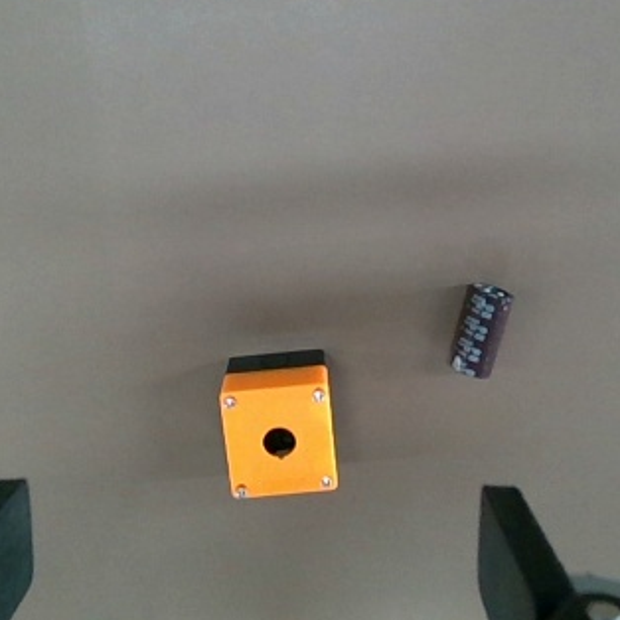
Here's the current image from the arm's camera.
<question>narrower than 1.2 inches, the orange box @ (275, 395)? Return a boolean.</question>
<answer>False</answer>
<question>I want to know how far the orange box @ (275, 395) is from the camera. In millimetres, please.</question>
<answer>Close to 501 millimetres.</answer>
